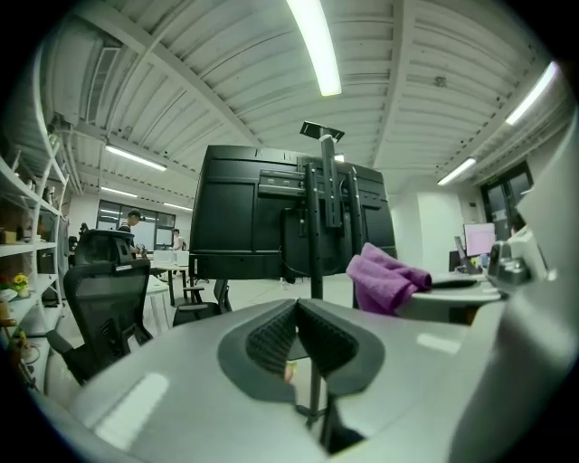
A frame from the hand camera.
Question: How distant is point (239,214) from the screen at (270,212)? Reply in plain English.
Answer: It comes to 14.3 centimetres.

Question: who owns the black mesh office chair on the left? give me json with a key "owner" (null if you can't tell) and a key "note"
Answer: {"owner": null, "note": "can't tell who owns the chair from the photo"}

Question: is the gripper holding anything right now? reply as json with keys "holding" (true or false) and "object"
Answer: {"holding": false, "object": null}

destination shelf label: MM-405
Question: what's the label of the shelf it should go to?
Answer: shelf MM-405

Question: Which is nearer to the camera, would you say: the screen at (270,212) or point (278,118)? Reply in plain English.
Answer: The screen at (270,212), it seems.

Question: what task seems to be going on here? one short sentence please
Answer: it's not clear from one photo, but it may be some kind of handling or tidying job in an office.

